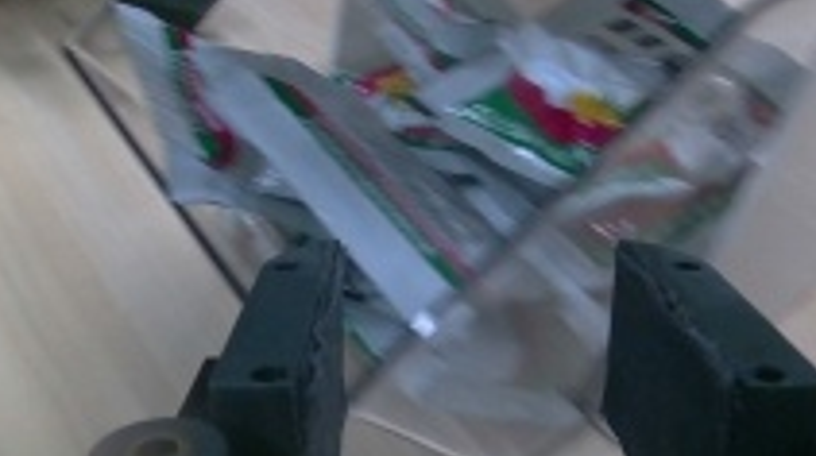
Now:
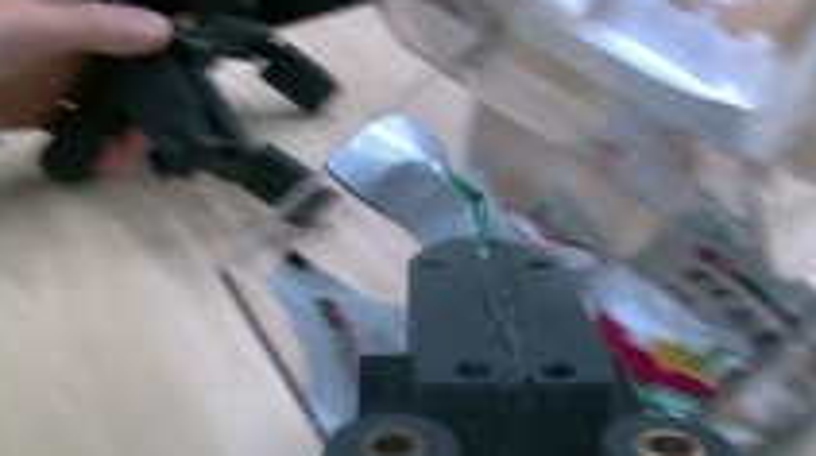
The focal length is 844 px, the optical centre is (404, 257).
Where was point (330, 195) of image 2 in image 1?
out of view
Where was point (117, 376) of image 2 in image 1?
out of view
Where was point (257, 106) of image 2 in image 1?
out of view
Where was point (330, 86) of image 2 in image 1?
out of view
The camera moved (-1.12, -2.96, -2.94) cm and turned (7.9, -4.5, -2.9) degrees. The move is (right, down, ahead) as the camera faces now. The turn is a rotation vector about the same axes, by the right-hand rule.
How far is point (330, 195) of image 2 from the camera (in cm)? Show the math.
Match in image 1: out of view, so can't triangulate
Depth by eye ≈ 37.1 cm
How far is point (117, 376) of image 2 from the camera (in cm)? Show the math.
Match in image 1: out of view, so can't triangulate
Depth by eye ≈ 31.6 cm
